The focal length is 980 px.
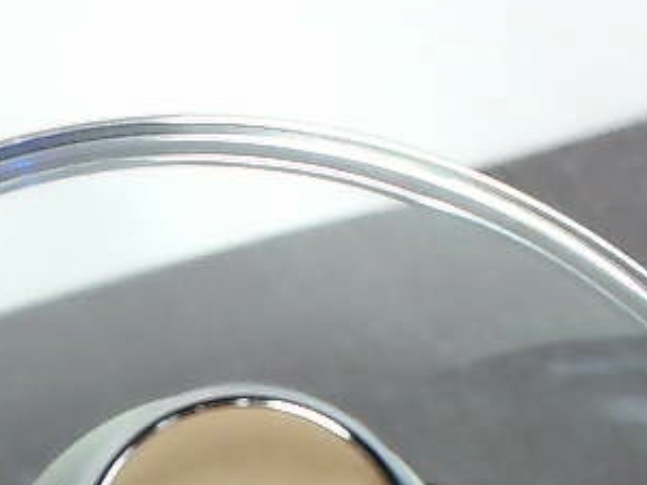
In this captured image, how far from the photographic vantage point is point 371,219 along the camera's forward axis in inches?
34.70

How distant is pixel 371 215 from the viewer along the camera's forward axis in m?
0.888

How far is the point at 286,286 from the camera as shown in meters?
0.811

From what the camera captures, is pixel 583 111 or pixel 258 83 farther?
pixel 583 111

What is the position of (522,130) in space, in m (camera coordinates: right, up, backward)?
(0.171, 0.095, -0.877)

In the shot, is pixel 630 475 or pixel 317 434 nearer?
pixel 317 434

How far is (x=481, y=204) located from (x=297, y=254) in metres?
0.648

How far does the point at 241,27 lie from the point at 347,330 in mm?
241

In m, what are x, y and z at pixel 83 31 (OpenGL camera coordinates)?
(-0.169, 0.148, -0.696)

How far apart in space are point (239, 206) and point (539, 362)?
0.914 ft

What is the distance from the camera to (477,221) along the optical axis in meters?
0.205

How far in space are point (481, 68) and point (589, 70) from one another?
0.105 m

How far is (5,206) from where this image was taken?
0.751m

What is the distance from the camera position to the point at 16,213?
757 millimetres

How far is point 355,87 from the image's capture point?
797mm

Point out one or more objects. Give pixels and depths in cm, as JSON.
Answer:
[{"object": "lid", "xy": [189, 366], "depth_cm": 74.1}]

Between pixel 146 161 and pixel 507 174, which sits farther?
pixel 507 174

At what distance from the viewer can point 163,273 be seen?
0.834 meters
